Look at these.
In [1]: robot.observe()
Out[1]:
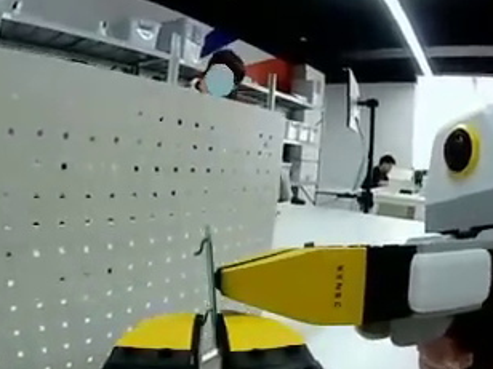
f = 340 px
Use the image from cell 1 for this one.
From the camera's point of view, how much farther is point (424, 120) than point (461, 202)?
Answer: 480.4 centimetres
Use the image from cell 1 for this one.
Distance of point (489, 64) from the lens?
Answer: 422.6 centimetres
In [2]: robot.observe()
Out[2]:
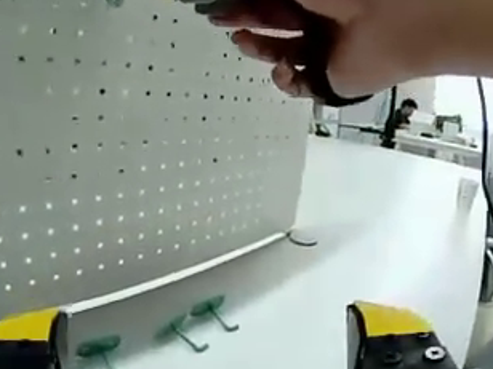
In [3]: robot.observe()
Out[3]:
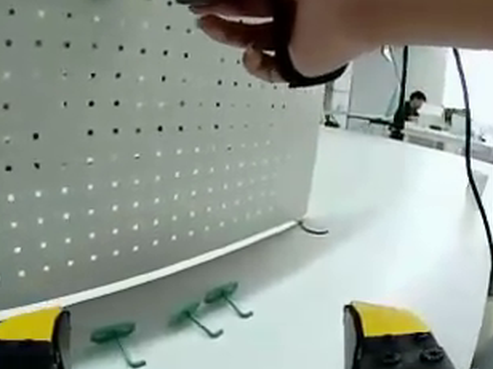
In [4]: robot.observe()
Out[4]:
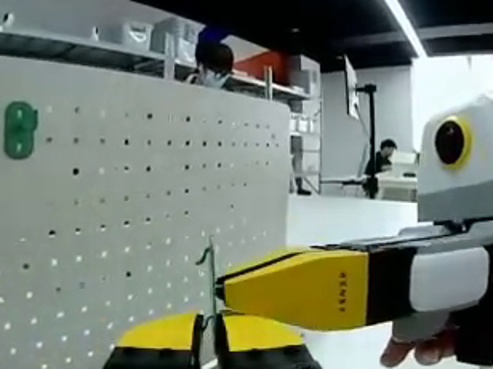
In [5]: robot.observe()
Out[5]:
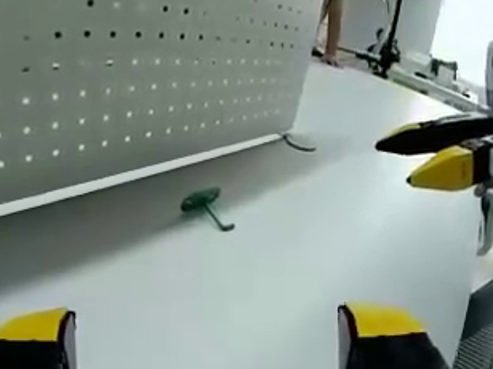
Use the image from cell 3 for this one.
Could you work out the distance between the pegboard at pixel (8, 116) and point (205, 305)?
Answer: 27.2 centimetres
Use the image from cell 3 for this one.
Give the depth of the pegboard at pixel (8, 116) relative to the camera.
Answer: 21.6 centimetres
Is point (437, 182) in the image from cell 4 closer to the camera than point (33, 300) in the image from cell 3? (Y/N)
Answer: Y
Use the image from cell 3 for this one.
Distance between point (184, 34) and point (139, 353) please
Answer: 31.3 centimetres
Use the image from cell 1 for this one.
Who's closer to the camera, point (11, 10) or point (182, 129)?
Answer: point (182, 129)
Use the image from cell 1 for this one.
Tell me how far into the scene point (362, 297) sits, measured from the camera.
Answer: 10.4 centimetres
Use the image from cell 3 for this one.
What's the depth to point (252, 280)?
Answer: 41.4 centimetres
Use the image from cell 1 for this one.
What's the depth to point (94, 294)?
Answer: 29.9 centimetres
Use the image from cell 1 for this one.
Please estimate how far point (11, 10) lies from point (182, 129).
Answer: 210.7 centimetres
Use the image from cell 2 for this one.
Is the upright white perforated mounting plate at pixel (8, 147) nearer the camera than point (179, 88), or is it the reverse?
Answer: the upright white perforated mounting plate at pixel (8, 147)
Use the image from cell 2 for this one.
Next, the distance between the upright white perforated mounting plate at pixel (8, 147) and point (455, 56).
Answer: 30.5 centimetres
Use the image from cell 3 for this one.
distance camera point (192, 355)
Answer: 27.7 centimetres
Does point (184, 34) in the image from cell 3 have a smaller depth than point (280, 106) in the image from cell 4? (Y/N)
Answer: Y
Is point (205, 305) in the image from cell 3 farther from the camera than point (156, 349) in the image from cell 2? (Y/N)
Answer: Y
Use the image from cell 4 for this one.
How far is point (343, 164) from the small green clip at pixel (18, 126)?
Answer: 534.2 centimetres
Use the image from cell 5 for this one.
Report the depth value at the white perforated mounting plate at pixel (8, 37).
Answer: 18.1 centimetres
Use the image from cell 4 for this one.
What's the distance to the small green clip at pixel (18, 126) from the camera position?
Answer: 21.3 centimetres
